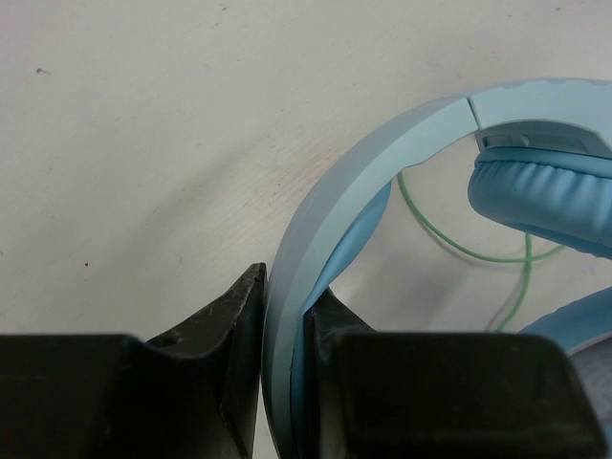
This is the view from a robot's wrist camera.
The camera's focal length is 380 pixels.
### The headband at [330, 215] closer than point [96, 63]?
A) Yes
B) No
A

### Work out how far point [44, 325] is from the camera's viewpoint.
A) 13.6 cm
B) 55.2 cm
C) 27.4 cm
C

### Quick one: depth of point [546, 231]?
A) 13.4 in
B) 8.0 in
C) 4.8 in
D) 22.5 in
C

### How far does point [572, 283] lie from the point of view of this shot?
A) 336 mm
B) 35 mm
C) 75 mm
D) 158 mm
A

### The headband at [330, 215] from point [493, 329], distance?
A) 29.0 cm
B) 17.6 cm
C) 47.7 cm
A

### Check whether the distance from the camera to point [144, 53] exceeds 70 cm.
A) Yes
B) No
B

